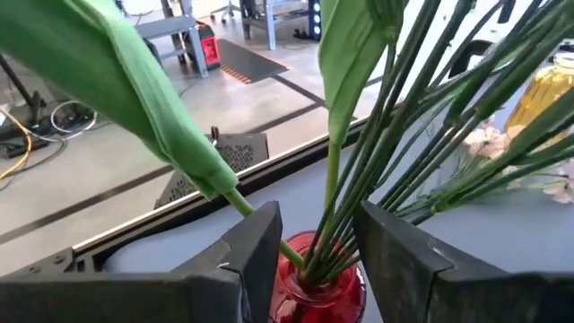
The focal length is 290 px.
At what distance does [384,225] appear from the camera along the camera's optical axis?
0.082 metres

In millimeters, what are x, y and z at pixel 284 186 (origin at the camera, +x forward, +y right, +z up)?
(358, -6, -27)

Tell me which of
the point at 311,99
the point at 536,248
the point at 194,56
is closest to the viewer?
the point at 536,248

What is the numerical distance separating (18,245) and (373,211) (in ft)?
6.159

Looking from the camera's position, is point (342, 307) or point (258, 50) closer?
point (342, 307)

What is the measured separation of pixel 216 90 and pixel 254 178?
2383 mm

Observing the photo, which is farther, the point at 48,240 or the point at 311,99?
the point at 311,99

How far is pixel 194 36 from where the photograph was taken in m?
2.591

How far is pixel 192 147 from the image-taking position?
9.5cm

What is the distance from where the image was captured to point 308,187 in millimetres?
355

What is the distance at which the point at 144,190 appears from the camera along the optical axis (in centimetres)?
160.5

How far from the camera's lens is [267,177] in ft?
1.179

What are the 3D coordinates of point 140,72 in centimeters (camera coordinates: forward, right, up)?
(8.1, -4.2, 2.6)

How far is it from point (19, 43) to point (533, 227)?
391mm

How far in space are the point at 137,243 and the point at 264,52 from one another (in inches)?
126.70

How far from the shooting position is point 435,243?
71 mm

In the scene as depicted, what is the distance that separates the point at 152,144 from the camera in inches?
3.59

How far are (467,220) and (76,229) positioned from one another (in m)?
1.695

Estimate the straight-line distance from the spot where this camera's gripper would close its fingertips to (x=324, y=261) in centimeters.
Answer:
2.8

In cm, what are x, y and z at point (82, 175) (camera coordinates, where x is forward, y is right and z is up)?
(175.1, -126.0, -6.7)

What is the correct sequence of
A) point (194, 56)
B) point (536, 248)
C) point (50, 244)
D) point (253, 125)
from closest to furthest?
point (536, 248)
point (50, 244)
point (253, 125)
point (194, 56)

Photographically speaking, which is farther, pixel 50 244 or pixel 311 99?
pixel 311 99

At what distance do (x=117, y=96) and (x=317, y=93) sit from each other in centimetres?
239.2

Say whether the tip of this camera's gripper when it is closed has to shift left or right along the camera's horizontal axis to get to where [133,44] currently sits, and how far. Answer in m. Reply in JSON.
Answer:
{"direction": "left", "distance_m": 0.054}

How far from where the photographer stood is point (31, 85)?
7.663 ft

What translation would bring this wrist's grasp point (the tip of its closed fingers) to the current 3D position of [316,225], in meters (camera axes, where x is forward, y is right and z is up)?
(0.199, 0.018, -0.046)

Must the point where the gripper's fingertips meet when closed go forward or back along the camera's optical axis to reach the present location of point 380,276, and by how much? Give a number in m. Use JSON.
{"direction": "back", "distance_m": 0.027}
